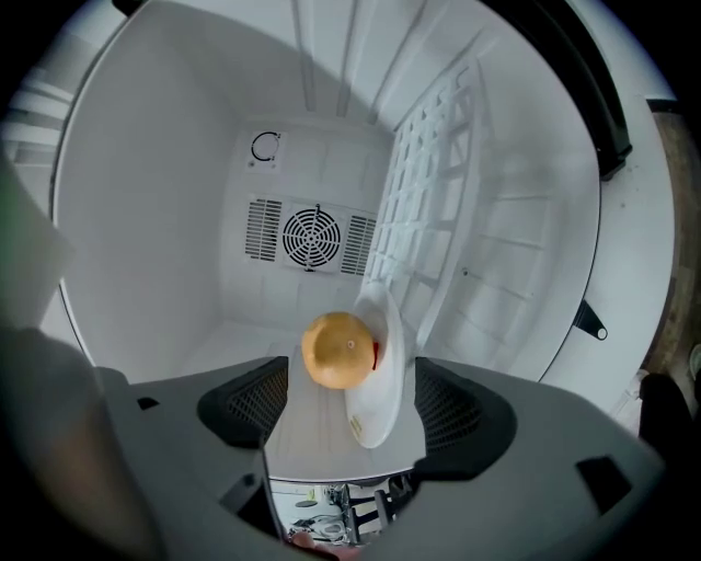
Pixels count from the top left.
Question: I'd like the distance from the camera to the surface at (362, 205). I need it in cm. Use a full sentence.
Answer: The camera sees the surface at (362, 205) at a depth of 22 cm.

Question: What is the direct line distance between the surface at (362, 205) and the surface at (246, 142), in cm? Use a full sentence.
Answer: The distance separating the surface at (362, 205) and the surface at (246, 142) is roughly 19 cm.

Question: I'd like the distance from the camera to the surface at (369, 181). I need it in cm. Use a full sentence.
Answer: Judging by eye, the surface at (369, 181) is 21 cm from the camera.

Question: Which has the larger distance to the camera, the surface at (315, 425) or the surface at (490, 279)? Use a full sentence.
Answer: Ranking the surface at (315, 425) and the surface at (490, 279) by depth, the farther comes out as the surface at (490, 279).

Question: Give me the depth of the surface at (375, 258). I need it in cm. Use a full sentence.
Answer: The photo places the surface at (375, 258) at a depth of 21 cm.

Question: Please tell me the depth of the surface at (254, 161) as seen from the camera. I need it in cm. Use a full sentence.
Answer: The camera sees the surface at (254, 161) at a depth of 18 cm.

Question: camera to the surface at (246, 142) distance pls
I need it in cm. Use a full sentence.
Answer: The surface at (246, 142) has a depth from the camera of 17 cm.

